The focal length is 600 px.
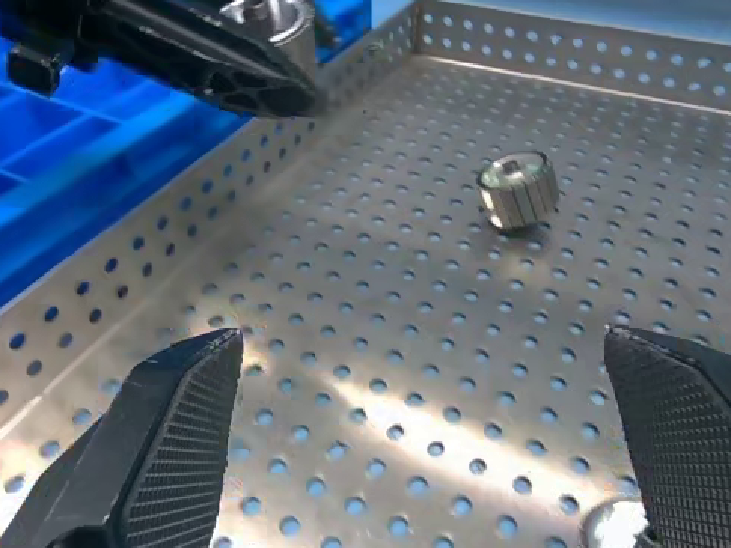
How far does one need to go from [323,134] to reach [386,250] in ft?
0.364

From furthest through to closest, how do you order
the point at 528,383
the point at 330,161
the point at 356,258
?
the point at 330,161 → the point at 356,258 → the point at 528,383

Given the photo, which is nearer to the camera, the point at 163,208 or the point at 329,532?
the point at 329,532

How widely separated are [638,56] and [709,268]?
6.88 inches

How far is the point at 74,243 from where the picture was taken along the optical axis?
0.250 metres

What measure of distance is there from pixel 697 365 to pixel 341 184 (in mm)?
255

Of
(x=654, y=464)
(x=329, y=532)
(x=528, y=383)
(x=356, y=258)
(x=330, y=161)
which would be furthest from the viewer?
(x=330, y=161)

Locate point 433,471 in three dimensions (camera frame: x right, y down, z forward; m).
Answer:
(0.022, 0.066, 0.197)

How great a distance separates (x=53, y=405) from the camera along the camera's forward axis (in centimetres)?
22.1

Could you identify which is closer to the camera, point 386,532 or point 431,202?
point 386,532

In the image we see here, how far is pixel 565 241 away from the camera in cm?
28.3

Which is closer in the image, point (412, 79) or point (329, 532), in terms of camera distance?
point (329, 532)

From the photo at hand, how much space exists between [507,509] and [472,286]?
0.332ft

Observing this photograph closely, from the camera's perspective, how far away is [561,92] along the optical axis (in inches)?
15.50

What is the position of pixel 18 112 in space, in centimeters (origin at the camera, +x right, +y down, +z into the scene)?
(-19.8, -9.3, 33.3)

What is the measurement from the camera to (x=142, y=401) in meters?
0.072

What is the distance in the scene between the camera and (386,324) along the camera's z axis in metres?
0.246

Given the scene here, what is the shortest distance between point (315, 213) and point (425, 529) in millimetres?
169

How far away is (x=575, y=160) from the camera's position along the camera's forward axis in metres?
0.334

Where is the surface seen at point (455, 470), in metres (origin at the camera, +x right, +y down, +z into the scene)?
(0.030, 0.065, 0.198)

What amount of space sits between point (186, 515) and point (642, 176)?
0.311m

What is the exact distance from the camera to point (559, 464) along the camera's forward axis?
0.199 meters

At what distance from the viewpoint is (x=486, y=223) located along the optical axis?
29.5 cm
